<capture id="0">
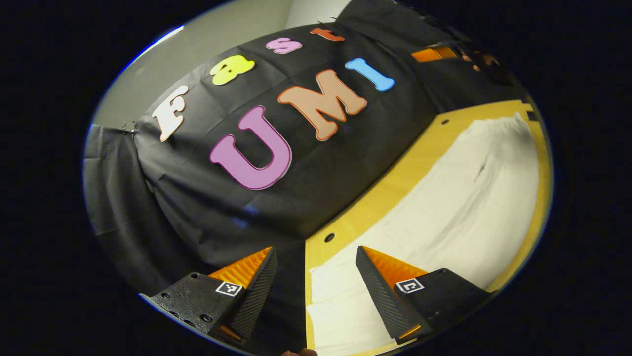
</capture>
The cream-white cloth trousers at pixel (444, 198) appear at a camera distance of 295 mm.
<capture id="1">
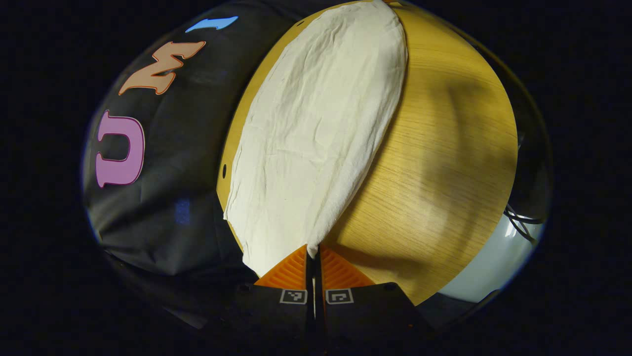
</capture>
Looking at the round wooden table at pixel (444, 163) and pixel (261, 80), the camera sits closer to the round wooden table at pixel (444, 163).
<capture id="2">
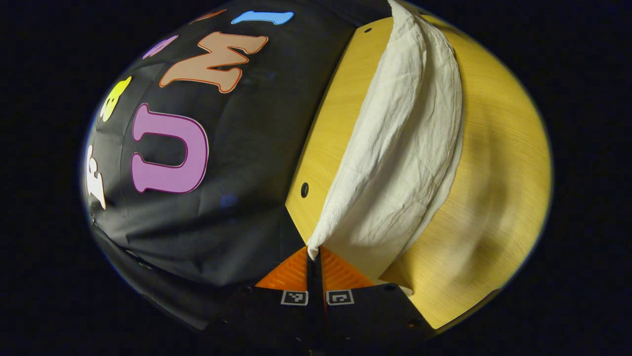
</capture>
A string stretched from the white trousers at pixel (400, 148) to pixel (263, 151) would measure 477 mm.
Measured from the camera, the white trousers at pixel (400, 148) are 120 mm away.
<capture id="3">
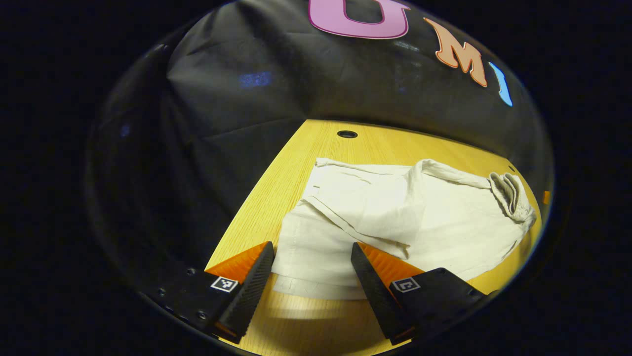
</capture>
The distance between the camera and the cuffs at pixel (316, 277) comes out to 115 mm.
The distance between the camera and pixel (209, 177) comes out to 511 mm.
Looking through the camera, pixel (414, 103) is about 368 mm away.
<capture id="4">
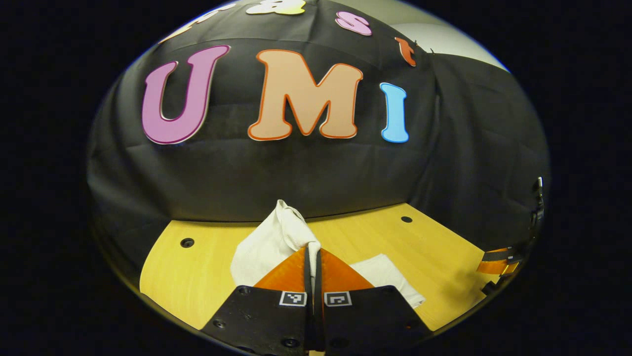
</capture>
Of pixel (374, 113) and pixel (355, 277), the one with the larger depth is pixel (374, 113).
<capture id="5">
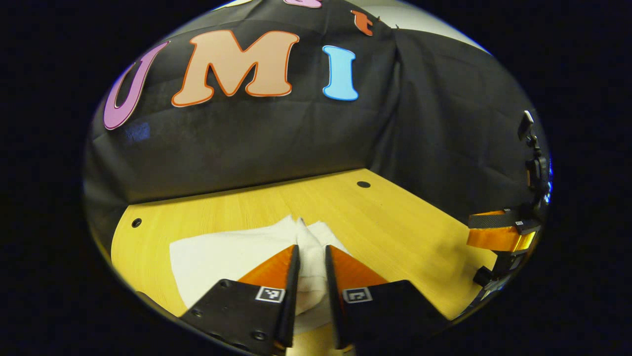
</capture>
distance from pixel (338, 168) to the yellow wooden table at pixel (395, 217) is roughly 322 mm
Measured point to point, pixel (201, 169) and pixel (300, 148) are 325 mm apart.
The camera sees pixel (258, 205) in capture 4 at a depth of 470 mm.
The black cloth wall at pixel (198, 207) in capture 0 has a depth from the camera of 550 mm.
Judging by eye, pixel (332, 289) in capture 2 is 69 mm from the camera.
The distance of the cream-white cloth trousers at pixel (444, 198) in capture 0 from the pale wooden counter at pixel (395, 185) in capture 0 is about 278 mm.
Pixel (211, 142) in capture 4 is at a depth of 330 mm.
